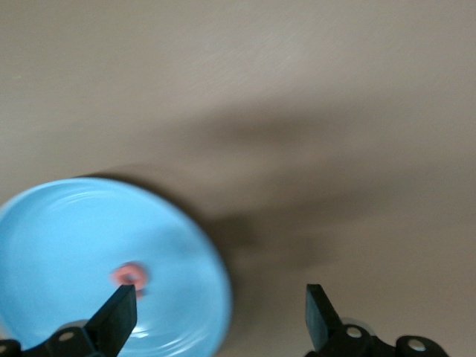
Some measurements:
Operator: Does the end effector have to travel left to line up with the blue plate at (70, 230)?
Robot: yep
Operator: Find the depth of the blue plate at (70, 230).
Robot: 9.4 in
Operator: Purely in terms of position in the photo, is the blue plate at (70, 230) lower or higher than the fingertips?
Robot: higher
